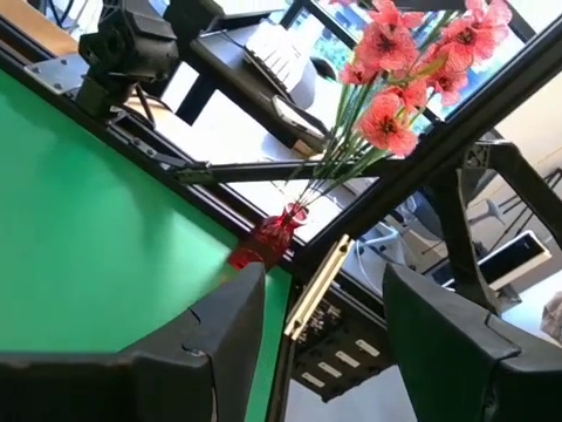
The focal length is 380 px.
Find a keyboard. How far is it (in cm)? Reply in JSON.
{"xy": [276, 56], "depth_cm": 95.4}
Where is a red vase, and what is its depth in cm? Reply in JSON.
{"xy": [264, 247], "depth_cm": 52.2}
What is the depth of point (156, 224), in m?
0.46
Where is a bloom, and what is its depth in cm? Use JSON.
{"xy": [385, 130], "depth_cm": 28.0}
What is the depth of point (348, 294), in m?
0.61
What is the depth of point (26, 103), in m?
0.45
